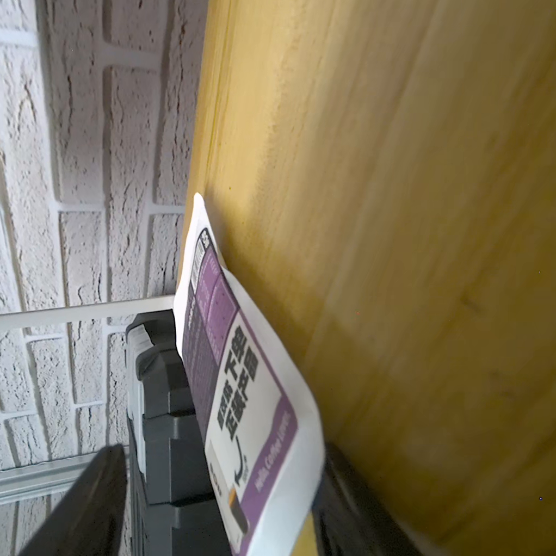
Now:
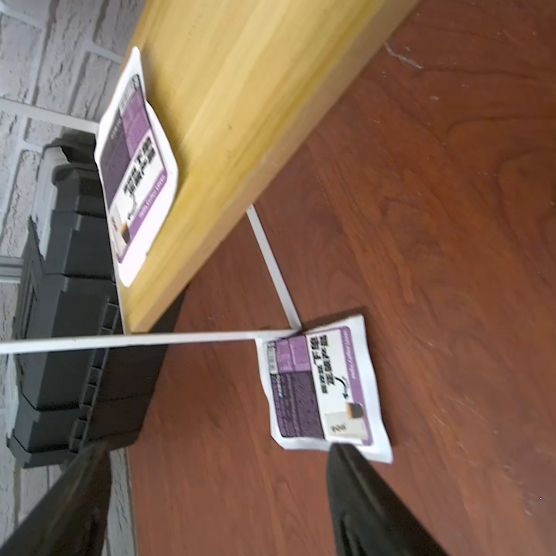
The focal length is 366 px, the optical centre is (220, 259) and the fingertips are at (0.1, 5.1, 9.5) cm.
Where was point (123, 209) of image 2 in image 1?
[225, 459]
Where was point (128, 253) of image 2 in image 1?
[250, 553]
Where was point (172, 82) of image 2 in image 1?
[262, 226]
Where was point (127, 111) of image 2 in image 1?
[200, 284]
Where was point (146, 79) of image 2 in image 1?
[217, 233]
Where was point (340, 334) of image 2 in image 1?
out of view
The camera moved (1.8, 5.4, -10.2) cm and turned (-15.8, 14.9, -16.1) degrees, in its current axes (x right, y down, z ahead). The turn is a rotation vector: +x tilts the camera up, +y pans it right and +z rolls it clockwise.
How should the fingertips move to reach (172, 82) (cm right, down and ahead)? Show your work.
Same point in image 1: (262, 226)
Lens distortion: small, but non-square pixels can throw off triangulation
Estimated depth ≈ 21.7 cm
Right of the camera ≈ -2.8 cm
Down from the camera ≈ -9.7 cm
Offset = (right, down, depth) - fingertips = (-2.8, -9.7, 21.7) - (0.1, 5.1, 9.5) = (-2.9, -14.8, 12.2) cm
Between the fingers? no
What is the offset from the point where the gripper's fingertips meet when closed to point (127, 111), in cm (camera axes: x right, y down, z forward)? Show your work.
Same point in image 1: (200, 284)
Lens distortion: small, but non-square pixels can throw off triangulation
Estimated depth ≈ 25.2 cm
Right of the camera ≈ -6.4 cm
Down from the camera ≈ -9.5 cm
Offset = (right, down, depth) - fingertips = (-6.4, -9.5, 25.2) - (0.1, 5.1, 9.5) = (-6.5, -14.6, 15.7) cm
Between the fingers? no
